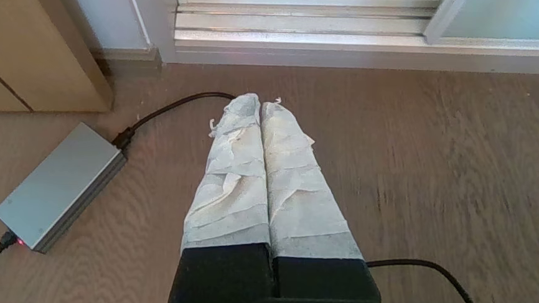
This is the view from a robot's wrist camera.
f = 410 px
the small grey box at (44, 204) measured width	108 millimeters.
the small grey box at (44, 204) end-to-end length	206 millimeters.
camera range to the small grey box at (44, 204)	675 millimeters.
